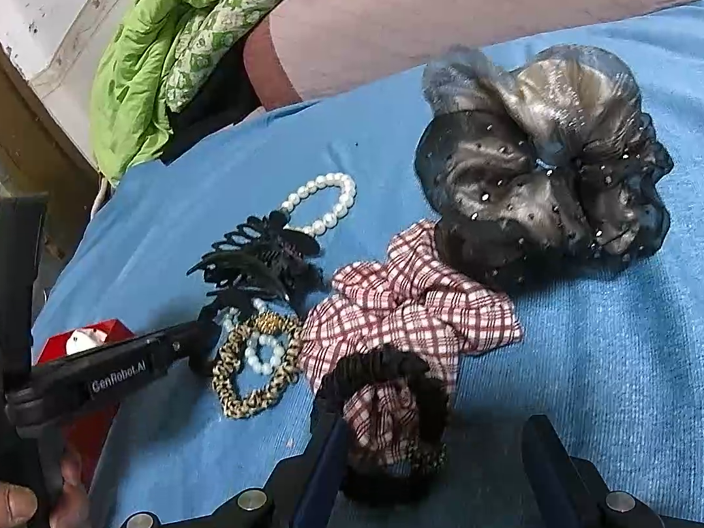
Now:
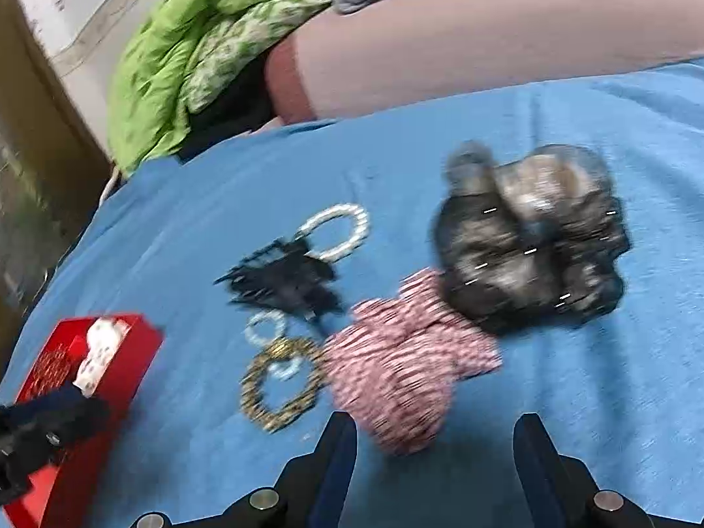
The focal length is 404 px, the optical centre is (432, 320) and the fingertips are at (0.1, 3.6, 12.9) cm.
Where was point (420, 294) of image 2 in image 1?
[412, 252]
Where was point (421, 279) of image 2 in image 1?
[412, 236]
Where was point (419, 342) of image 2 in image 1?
[415, 314]
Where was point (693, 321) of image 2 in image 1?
out of view
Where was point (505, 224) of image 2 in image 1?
[511, 142]
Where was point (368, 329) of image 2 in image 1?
[352, 300]
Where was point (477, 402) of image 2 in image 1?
[497, 383]
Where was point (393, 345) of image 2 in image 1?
[383, 318]
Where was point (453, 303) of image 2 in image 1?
[454, 257]
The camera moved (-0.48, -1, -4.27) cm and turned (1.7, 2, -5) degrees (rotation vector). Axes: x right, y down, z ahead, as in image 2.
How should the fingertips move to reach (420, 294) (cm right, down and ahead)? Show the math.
Same point in image 1: (412, 252)
Lens distortion: small
Corrected for the turn = (412, 252) rotated by (-1.7, -2, 5) degrees = (403, 262)
Shift in y = 262 - 294 = -32 px
Pixels from centre = 262 - 320 = -58 px
Depth = (focal length * move down - pixels from centre * move ahead) / shift = (404 * (-1) - (-58) * (-4.27)) / (-32) = (-404 - 247.66) / (-32) = -651.66 / (-32) = 20.4 cm
Right of the camera = (x - centre x) * depth / focal length = (420 - 432) * 20.4 / 404 = -0.6 cm
Down from the camera = (y - centre y) * depth / focal length = (294 - 320) * 20.4 / 404 = -1.3 cm
From the fingertips = (right, down, depth) - fingertips = (-0.6, -1.3, 20.4) - (0.1, 3.6, 12.9) = (-0.7, -4.9, 7.5) cm
Between the fingers? no
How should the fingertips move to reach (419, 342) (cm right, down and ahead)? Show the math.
Same point in image 1: (415, 314)
Lens distortion: small
Corrected for the turn = (415, 314) rotated by (-1.7, -2, 5) degrees = (401, 324)
Shift in x = 401 - 419 = -18 px
Pixels from centre = 401 - 432 = -31 px
Depth = (focal length * move right - pixels from centre * move ahead) / shift = (404 * (-0.48) - (-31) * (-4.27)) / (-18) = (-193.92 - 132.37) / (-18) = -326.29 / (-18) = 18.1 cm
Right of the camera = (x - centre x) * depth / focal length = (419 - 432) * 18.1 / 404 = -0.6 cm
Down from the camera = (y - centre y) * depth / focal length = (342 - 320) * 18.1 / 404 = 1.0 cm
From the fingertips = (right, down, depth) - fingertips = (-0.6, 1.0, 18.1) - (0.1, 3.6, 12.9) = (-0.7, -2.6, 5.2) cm
Between the fingers? no
